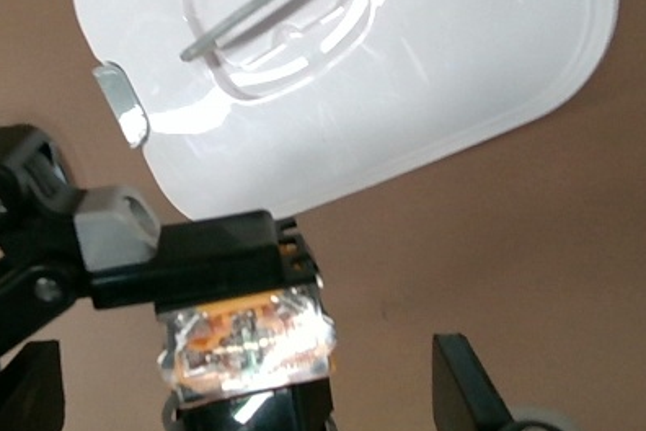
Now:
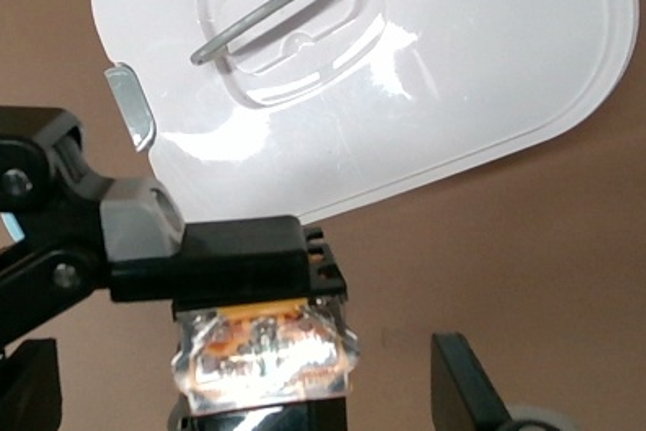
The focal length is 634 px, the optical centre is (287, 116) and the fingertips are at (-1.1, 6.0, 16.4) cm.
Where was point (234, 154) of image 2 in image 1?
[228, 146]
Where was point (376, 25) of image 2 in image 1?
[362, 14]
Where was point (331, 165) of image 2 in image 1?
[326, 152]
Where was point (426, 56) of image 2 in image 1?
[413, 42]
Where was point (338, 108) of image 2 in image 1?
[329, 96]
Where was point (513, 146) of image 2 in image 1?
[503, 124]
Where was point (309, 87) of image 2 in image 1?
[299, 77]
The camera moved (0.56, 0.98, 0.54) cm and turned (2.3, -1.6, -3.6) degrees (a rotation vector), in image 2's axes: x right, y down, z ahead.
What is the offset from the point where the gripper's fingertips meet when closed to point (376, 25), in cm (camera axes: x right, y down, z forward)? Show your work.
Match in image 1: (362, 14)
Lens distortion: small
With the camera's turn undone = (362, 14) rotated by (-2.3, 1.6, 3.6) degrees = (385, 45)
Shift in y = 45 - 25 = 20 px
Pixels from centre = 45 - 116 = -71 px
Depth = (focal length * move down - pixels from centre * move ahead) / shift = (634 * 0.98 - (-71) * 0.54) / 20 = (621.32 - (-38.34)) / 20 = 659.66 / 20 = 33.0 cm
Right of the camera = (x - centre x) * depth / focal length = (376 - 287) * 33.0 / 634 = 4.6 cm
Down from the camera = (y - centre y) * depth / focal length = (25 - 116) * 33.0 / 634 = -4.7 cm
From the fingertips = (right, down, depth) - fingertips = (4.6, -4.7, 33.0) - (-1.1, 6.0, 16.4) = (5.7, -10.7, 16.6) cm
Between the fingers? no
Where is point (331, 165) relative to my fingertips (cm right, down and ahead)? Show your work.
Match in image 1: (326, 152)
Lens distortion: small
With the camera's turn undone = (326, 152) rotated by (-2.3, 1.6, 3.6) degrees = (341, 181)
Shift in y = 181 - 165 = 16 px
Pixels from centre = 181 - 116 = 65 px
Depth = (focal length * move down - pixels from centre * move ahead) / shift = (634 * 0.98 - 65 * 0.54) / 16 = (621.32 - 35.1) / 16 = 586.22 / 16 = 36.6 cm
Right of the camera = (x - centre x) * depth / focal length = (331 - 287) * 36.6 / 634 = 2.5 cm
Down from the camera = (y - centre y) * depth / focal length = (165 - 116) * 36.6 / 634 = 2.8 cm
From the fingertips = (right, down, depth) - fingertips = (2.5, 2.8, 36.6) - (-1.1, 6.0, 16.4) = (3.6, -3.2, 20.2) cm
Between the fingers? no
